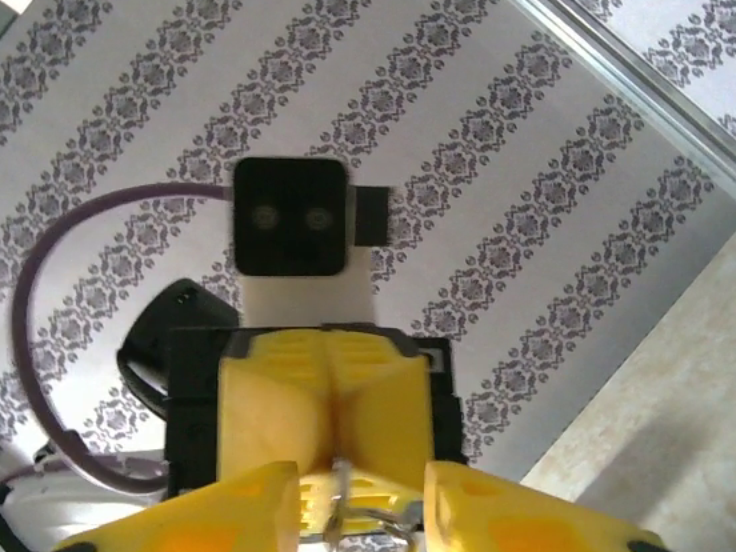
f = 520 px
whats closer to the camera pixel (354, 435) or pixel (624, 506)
pixel (354, 435)

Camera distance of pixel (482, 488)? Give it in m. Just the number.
0.079

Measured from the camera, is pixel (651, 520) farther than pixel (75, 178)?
Nope

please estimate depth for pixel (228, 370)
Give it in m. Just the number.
0.123

